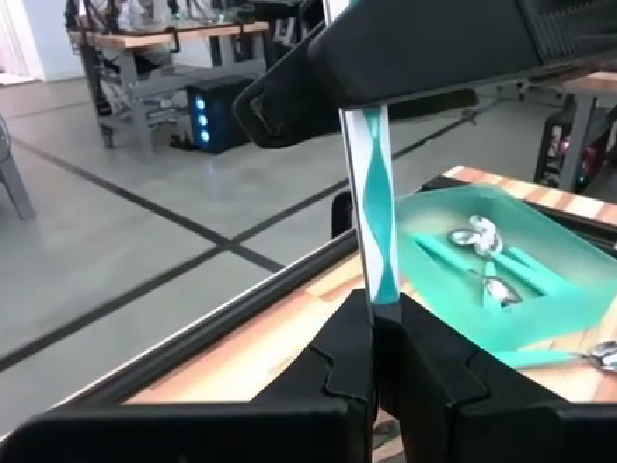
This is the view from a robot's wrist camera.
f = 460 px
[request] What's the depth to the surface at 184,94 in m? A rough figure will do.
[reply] 3.6 metres
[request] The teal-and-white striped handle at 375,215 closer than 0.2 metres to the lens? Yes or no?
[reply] yes
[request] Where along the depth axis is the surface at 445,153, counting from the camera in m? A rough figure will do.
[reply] 3.3 metres
